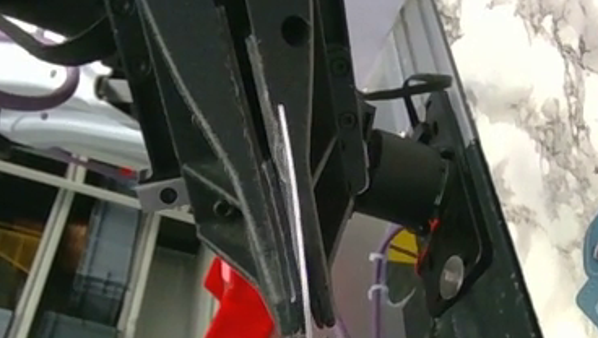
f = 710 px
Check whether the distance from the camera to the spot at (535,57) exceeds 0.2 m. yes
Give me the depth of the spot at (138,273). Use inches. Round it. Approximately 100 in.
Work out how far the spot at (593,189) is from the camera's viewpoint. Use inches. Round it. That's 14 in.
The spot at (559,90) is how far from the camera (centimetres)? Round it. The depth is 42 cm.
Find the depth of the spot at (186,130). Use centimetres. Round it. About 22 cm.
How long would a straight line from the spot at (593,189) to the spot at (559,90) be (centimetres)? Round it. Just about 8 cm.
